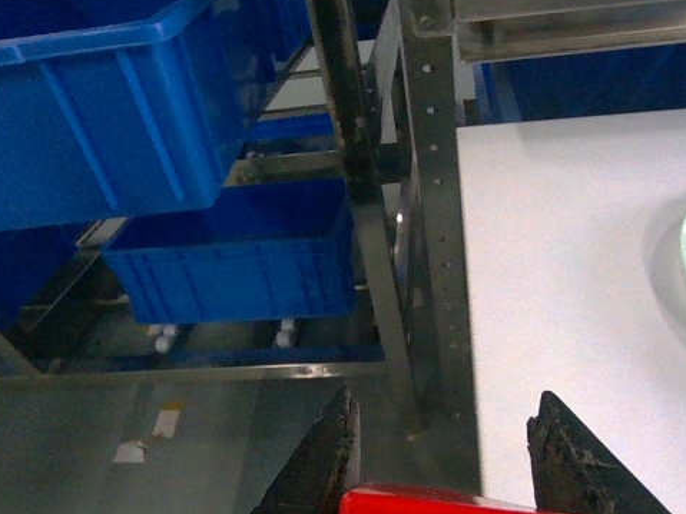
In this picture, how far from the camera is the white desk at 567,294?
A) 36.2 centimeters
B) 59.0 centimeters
A
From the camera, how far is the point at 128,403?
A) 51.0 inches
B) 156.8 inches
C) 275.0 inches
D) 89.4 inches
A
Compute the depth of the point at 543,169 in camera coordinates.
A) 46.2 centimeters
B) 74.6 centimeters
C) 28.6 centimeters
A
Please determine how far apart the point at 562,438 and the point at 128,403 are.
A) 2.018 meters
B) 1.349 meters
B
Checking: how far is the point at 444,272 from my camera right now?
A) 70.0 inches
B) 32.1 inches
B
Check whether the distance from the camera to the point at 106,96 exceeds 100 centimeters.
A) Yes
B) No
B
